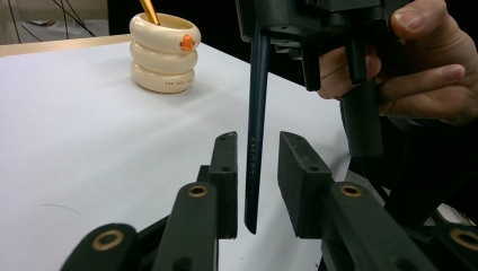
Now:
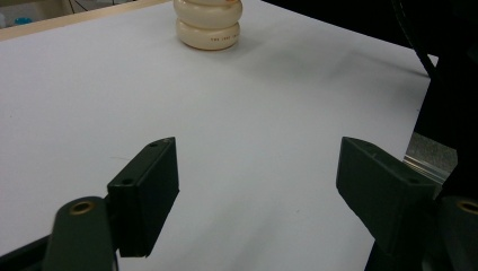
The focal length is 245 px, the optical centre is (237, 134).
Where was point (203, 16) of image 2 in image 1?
[159, 62]
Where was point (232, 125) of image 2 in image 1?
[181, 169]
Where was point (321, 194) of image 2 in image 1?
[265, 239]
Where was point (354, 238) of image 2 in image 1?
out of view
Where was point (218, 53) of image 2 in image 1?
[172, 96]
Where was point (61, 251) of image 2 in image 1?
on the gripper
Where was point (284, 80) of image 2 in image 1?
[234, 125]
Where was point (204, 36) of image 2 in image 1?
[159, 80]
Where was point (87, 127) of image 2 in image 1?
[16, 169]
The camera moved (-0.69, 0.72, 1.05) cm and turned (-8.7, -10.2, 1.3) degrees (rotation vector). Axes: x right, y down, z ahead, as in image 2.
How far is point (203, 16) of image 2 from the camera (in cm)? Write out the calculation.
In image 1: (159, 62)
Lens distortion: small
With the camera's turn undone = (159, 62) rotated by (8.7, 10.2, -1.3) degrees = (200, 25)
Disparity in y = 25 - 16 = 9 px, too small to triangulate
Depth by eye ≈ 32.7 cm
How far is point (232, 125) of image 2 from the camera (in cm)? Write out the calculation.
In image 1: (181, 169)
Lens distortion: small
With the camera's turn undone = (181, 169) rotated by (8.7, 10.2, -1.3) degrees = (226, 132)
Disparity in y = 132 - 125 = 7 px, too small to triangulate
Depth by eye ≈ 25.9 cm
